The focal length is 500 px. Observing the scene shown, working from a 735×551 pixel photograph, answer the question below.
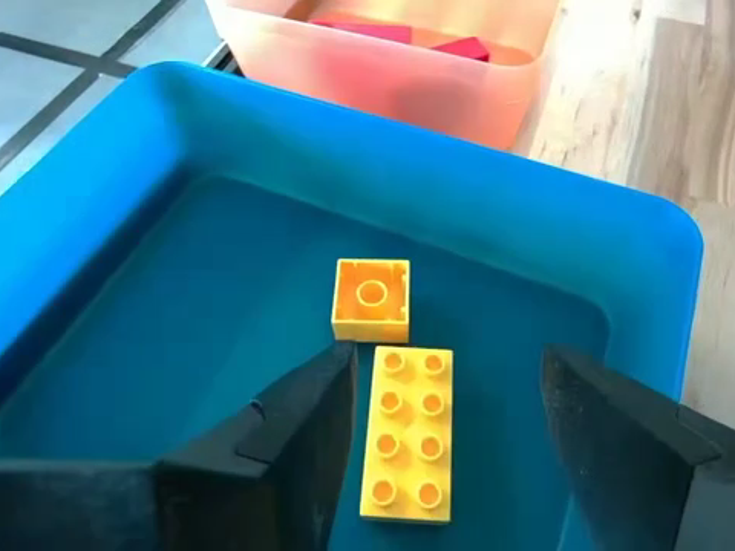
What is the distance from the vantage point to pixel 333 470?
0.279 ft

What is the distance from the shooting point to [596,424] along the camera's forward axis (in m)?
0.08

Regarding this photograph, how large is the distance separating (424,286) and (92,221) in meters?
0.16

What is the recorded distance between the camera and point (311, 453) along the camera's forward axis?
0.239ft

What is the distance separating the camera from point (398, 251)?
0.827 feet

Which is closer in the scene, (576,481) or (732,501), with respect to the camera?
(732,501)

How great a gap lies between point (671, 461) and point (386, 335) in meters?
0.16

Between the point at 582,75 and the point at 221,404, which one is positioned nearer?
the point at 221,404

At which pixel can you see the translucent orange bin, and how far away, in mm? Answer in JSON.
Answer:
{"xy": [377, 69], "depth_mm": 252}

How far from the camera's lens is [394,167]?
227mm

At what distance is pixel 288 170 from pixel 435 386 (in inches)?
5.48

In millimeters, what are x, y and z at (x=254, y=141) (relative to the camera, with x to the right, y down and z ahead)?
(-56, -68, 258)

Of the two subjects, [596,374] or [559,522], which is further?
[559,522]

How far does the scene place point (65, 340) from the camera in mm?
240

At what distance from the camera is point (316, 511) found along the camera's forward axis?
0.08 m

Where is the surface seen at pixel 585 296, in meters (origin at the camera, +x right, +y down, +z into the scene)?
(0.104, 0.010, 0.227)

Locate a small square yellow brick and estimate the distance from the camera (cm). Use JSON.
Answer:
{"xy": [372, 299], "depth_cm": 21.8}

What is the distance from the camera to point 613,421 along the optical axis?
0.236 ft

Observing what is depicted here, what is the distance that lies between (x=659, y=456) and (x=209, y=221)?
9.84 inches

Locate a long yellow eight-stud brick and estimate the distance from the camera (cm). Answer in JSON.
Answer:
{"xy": [409, 432], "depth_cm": 18.3}
